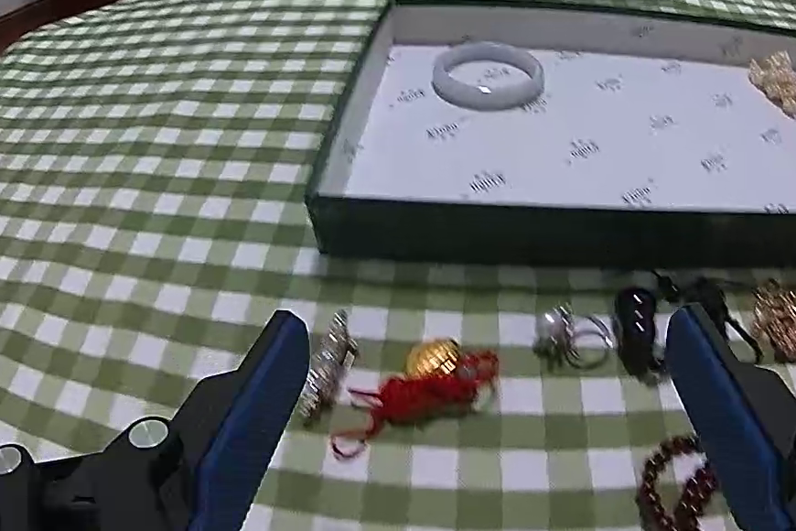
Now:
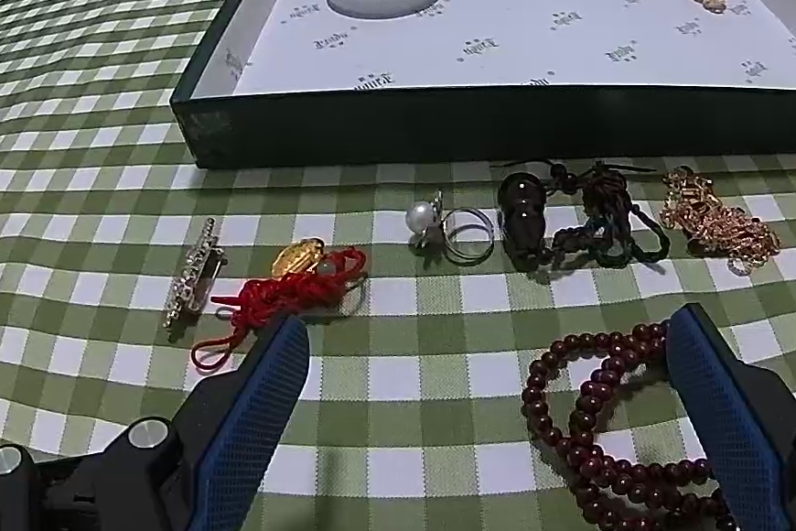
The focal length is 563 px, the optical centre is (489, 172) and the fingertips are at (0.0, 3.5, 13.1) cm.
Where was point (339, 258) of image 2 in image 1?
[475, 361]
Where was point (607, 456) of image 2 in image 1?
out of view
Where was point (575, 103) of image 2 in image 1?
[683, 224]
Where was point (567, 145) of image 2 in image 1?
[669, 255]
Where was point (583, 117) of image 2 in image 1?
[687, 234]
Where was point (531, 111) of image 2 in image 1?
[642, 227]
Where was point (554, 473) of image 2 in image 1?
out of view
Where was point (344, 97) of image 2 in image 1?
[475, 208]
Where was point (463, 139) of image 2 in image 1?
[578, 249]
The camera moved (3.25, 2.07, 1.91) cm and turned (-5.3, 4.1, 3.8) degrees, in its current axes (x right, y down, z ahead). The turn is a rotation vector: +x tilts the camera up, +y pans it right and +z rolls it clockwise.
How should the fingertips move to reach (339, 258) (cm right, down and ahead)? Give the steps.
In image 1: (475, 361)
Lens distortion: small
With the camera's turn undone = (475, 361) rotated by (5.3, -4.1, -3.8) degrees = (446, 307)
Shift in x = 446 - 339 = 107 px
Pixels from centre = 446 - 489 = -43 px
Depth = (focal length × move right - pixels from centre × move ahead) / shift = (563 × 3.25 - (-43) × 1.91) / 107 = (1829.75 - (-82.13)) / 107 = 1911.88 / 107 = 17.9 cm
Right of the camera = (x - centre x) × depth / focal length = (339 - 489) × 17.9 / 563 = -4.8 cm
Down from the camera = (y - centre y) × depth / focal length = (258 - 172) × 17.9 / 563 = 2.7 cm
Offset = (right, down, depth) - fingertips = (-4.8, 2.7, 17.9) - (0.0, 3.5, 13.1) = (-4.8, -0.8, 4.8) cm
Would closing now pinch that exact spot? no
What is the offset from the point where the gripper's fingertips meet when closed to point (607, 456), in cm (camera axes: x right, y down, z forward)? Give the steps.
In image 1: out of view, so can't triangulate
Depth ≈ 13.1 cm
Right of the camera ≈ 3.1 cm
Down from the camera ≈ 7.4 cm
Offset = (right, down, depth) - fingertips = (3.1, 7.4, 13.1) - (0.0, 3.5, 13.1) = (3.1, 3.9, 0.0) cm
Would closing now pinch that exact spot? no
